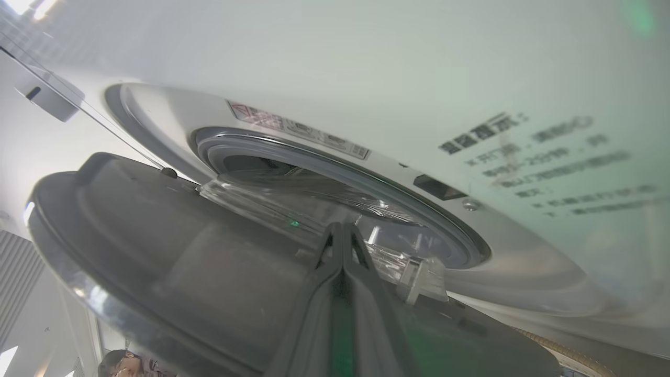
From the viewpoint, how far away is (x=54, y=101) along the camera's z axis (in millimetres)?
237
